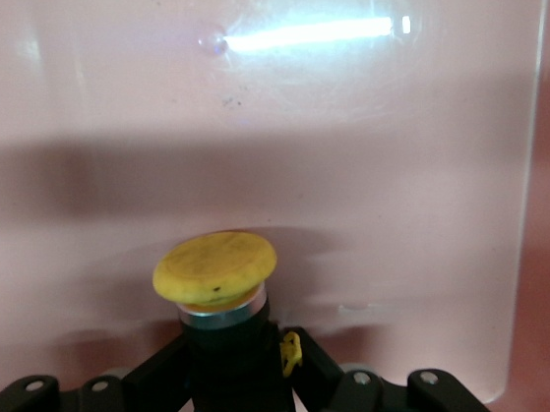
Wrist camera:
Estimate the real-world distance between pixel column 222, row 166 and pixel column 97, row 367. 9.6 cm
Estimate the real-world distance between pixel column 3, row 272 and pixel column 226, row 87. 10.7 cm
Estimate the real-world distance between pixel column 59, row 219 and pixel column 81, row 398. 6.4 cm
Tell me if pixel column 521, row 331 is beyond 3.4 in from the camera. Yes
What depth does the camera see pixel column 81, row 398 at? 9.8 cm
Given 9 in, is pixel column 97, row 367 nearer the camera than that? Yes
